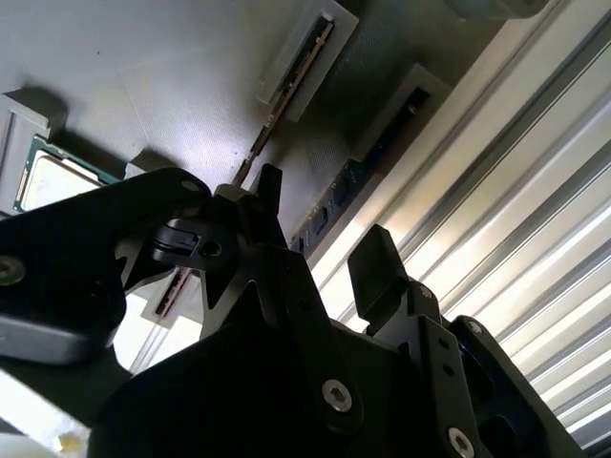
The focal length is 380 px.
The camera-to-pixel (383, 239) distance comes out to 14.1 centimetres.
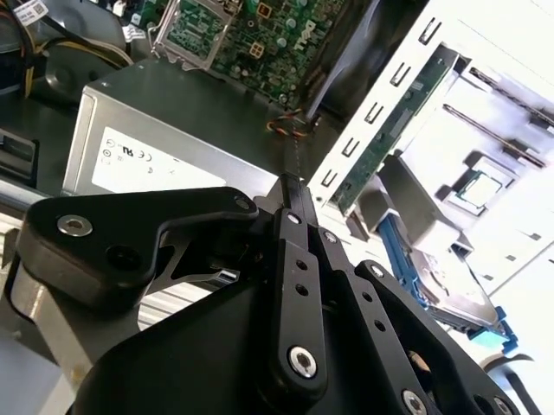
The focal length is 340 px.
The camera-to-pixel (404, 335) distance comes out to 9.8 centimetres.
